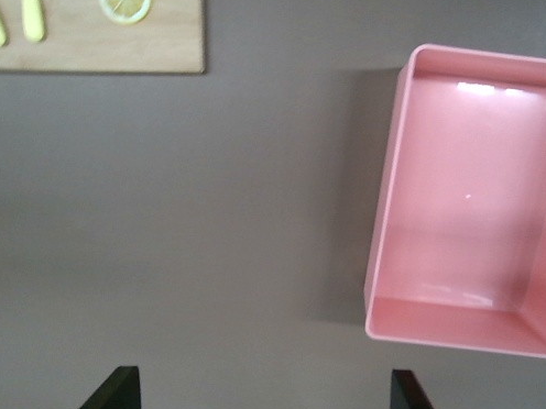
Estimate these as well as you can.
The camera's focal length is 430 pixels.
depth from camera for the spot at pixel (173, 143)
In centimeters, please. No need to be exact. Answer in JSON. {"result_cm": 55}
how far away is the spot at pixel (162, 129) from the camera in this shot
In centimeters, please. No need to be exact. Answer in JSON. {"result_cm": 55}
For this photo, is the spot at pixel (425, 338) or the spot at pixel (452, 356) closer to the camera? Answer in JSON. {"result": "spot at pixel (425, 338)"}
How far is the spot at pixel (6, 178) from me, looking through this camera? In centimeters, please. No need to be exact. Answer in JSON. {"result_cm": 58}
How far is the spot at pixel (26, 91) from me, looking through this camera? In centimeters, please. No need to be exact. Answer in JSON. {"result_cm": 56}
